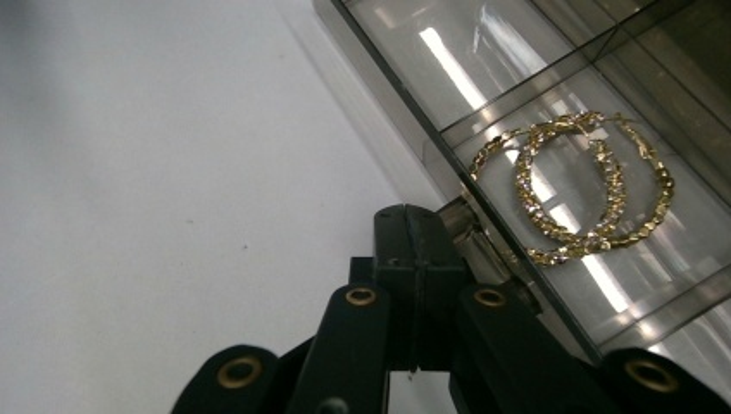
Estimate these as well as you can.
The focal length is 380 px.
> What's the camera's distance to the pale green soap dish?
pale green soap dish not visible
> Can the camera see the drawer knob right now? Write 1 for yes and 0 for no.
1
